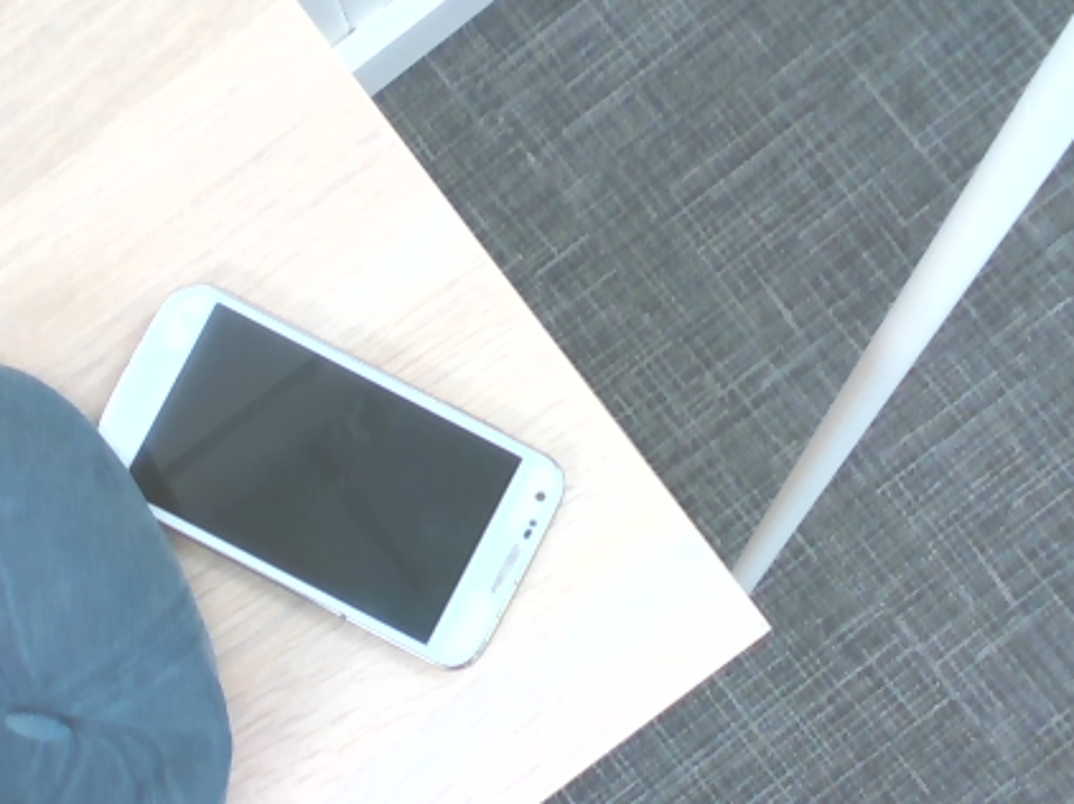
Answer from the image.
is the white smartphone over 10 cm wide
No.

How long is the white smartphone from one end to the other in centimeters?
Somewhere around 12.7 cm.

